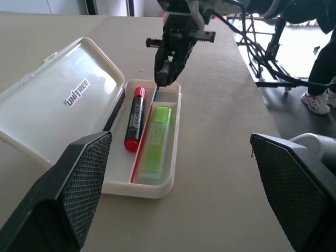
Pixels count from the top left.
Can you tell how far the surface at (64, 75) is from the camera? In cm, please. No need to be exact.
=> 24 centimetres
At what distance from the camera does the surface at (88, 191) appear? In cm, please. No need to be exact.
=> 7 centimetres
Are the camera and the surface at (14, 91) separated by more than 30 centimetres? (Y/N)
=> N
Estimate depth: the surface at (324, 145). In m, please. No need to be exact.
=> 0.35 metres
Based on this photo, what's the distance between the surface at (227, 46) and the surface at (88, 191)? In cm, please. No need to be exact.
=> 51 centimetres
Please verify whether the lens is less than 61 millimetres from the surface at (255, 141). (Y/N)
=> N
